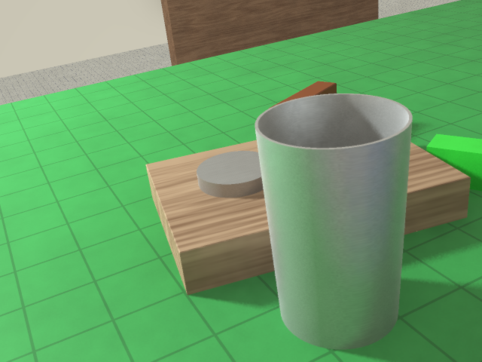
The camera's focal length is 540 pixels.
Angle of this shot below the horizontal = 26°
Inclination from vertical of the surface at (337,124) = 2°
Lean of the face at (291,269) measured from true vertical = 2°
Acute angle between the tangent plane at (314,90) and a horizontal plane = 1°
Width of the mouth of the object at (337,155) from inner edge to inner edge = 6.7 cm
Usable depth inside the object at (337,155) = 10.6 cm
